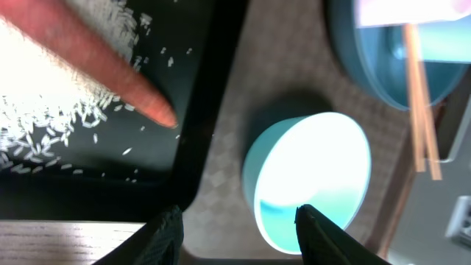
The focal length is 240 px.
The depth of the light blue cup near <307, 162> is 0.244 meters.
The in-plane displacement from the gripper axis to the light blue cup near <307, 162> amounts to 0.073 meters right and 0.062 meters down.
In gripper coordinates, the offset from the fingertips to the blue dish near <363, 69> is 0.104 meters right, 0.033 meters up and 0.127 meters forward.
